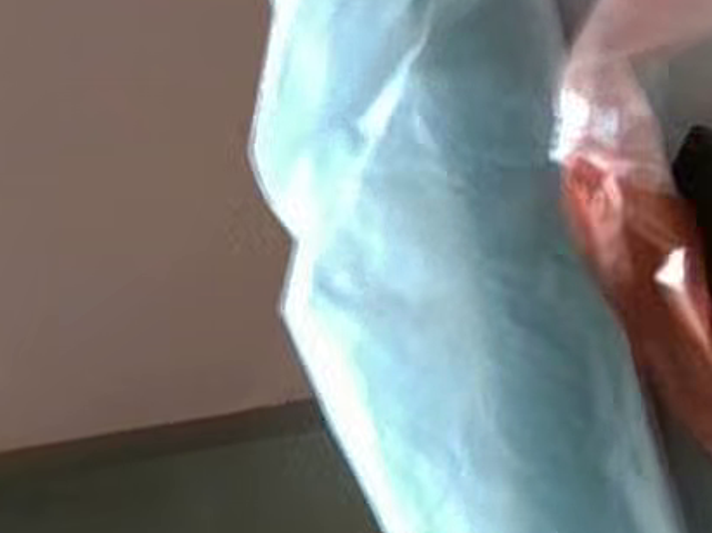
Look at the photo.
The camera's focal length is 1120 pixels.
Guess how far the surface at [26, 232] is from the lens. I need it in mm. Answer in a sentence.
The surface at [26, 232] lies at roughly 705 millimeters from the camera.
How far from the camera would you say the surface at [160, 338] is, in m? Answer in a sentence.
The surface at [160, 338] lies at roughly 0.749 meters from the camera.
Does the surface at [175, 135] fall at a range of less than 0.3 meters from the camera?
no
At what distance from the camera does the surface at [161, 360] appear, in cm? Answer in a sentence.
The estimated depth of the surface at [161, 360] from the camera is 75.8 centimeters.
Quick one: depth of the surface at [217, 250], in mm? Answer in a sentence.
The surface at [217, 250] lies at roughly 725 millimeters from the camera.
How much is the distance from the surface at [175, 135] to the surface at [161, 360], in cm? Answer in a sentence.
The surface at [161, 360] lies at a distance from the surface at [175, 135] of about 16.3 centimeters.
